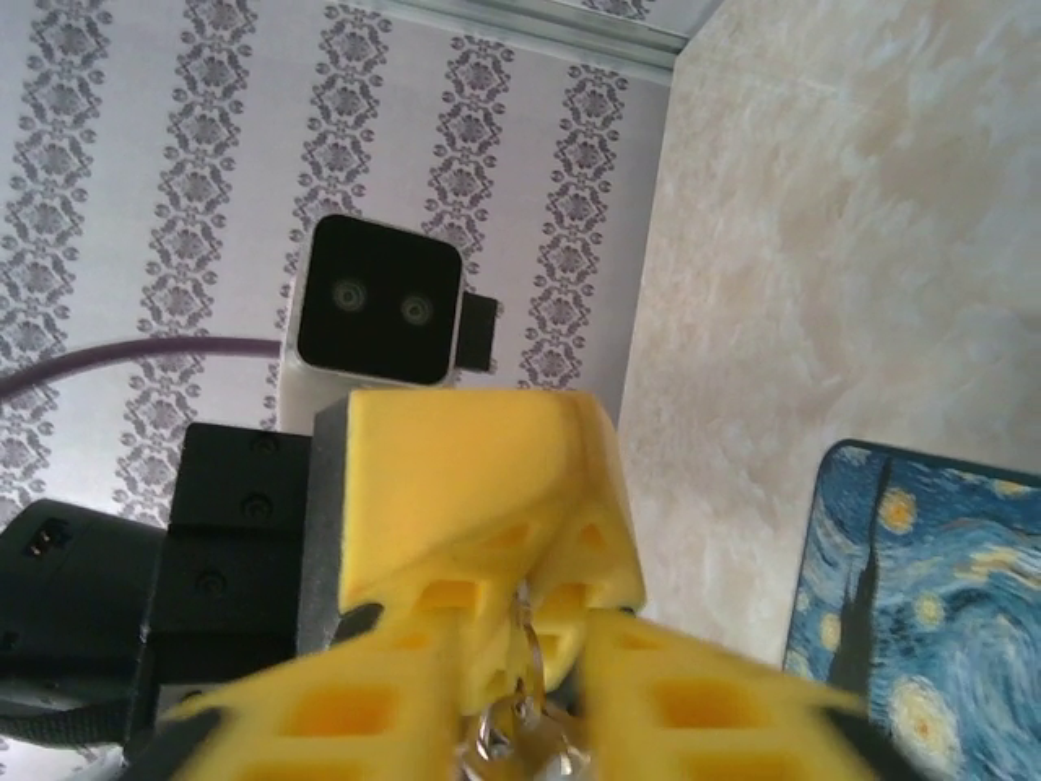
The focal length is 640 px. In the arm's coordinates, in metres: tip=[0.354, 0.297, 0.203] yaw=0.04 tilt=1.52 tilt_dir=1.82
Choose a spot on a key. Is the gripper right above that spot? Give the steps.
Key: at (521, 742)
Going straight down, the gripper lands at: (525, 639)
Offset right in the picture ≈ -0.010 m
Offset up in the picture ≈ -0.011 m
Picture right, in the arm's axes = (cos(yaw), sin(yaw)) = (cos(0.04), sin(0.04)) = (0.999, 0.040)
Picture up, in the arm's axes = (-sin(yaw), cos(yaw)) = (-0.040, 0.999)
Move = offset right × picture right + offset up × picture up = -0.010 × (0.999, 0.040) + (-0.011) × (-0.040, 0.999) = (-0.010, -0.011) m
Goal = tip + move = (0.354, 0.297) + (-0.010, -0.011) = (0.344, 0.286) m
Length of the move = √((-0.010)² + (-0.011)²) = 0.015 m
Lined up (within 0.02 m)? 0.015 < 0.02, so yes
